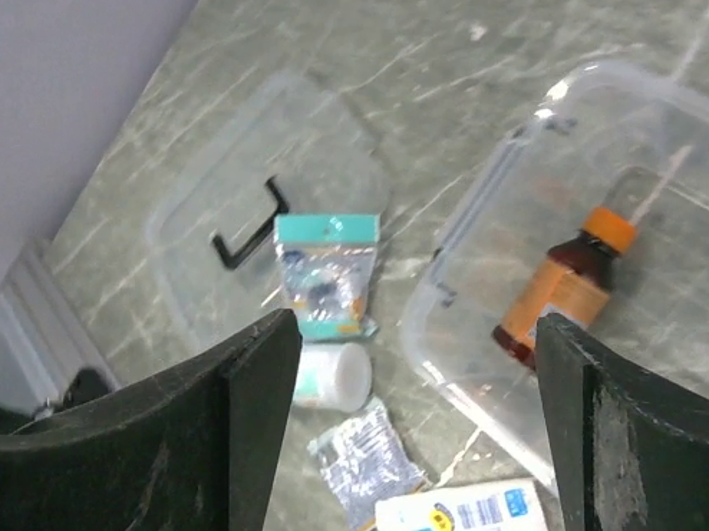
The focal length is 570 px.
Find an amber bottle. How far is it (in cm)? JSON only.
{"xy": [569, 286], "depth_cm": 31.3}
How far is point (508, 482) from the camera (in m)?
0.33
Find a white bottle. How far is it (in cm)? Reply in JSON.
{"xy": [336, 372], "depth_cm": 36.9}
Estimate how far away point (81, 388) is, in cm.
52.8
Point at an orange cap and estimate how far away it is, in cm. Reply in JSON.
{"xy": [604, 224], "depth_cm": 31.8}
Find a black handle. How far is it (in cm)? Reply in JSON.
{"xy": [231, 260], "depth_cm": 45.8}
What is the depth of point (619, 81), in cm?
24.7
